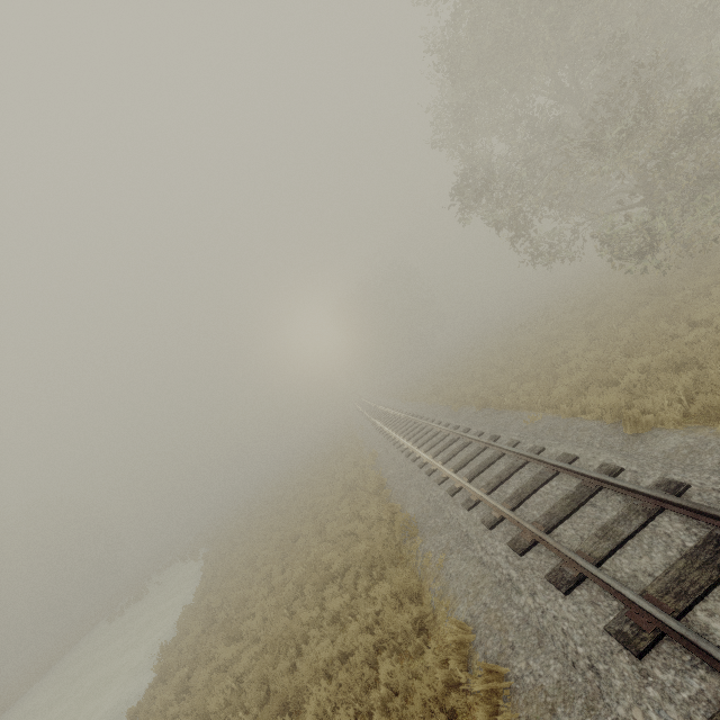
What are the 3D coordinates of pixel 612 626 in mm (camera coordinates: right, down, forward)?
(2995, 3155, 4270)

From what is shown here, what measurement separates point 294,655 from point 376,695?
3.76 metres

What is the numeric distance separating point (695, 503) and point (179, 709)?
13.2 meters

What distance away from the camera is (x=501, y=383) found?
18297 mm

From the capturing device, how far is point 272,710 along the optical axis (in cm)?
712

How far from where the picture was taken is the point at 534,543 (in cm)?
631

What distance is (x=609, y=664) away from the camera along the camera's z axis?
13.2ft

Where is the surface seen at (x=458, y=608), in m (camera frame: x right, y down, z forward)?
(1.77, 4.46, 6.47)

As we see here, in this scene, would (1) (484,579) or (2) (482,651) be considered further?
(1) (484,579)

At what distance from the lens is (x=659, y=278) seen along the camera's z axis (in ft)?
55.8

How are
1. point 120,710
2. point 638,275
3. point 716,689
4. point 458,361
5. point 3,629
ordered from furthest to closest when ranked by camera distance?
point 3,629 > point 458,361 > point 638,275 > point 120,710 > point 716,689

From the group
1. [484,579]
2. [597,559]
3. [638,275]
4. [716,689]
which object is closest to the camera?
[716,689]

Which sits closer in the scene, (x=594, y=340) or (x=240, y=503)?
(x=594, y=340)

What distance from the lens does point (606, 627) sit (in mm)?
4297

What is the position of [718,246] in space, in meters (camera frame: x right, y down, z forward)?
(15.15, -4.78, 15.22)

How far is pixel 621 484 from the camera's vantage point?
19.5ft

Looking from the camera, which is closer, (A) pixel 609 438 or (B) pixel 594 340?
(A) pixel 609 438

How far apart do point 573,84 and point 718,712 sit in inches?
906

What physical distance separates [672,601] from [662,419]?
181 inches

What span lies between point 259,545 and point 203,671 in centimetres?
981

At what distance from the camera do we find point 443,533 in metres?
8.84

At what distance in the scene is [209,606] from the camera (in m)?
15.8
